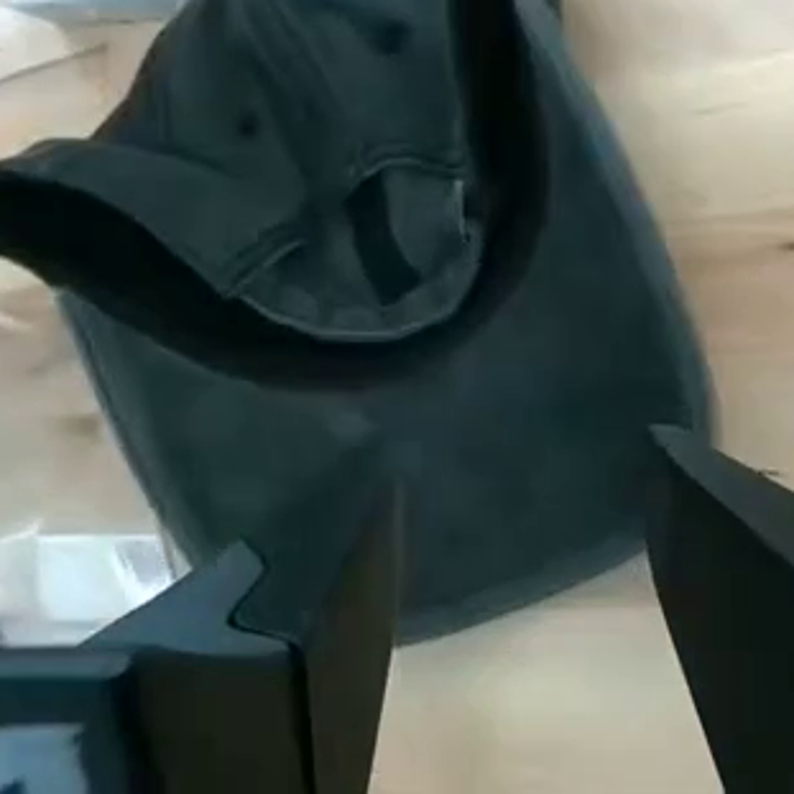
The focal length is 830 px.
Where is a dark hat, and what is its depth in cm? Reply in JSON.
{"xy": [340, 236], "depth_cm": 24.7}
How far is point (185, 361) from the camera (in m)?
0.230
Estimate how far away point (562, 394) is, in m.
0.218
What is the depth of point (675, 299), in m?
0.210
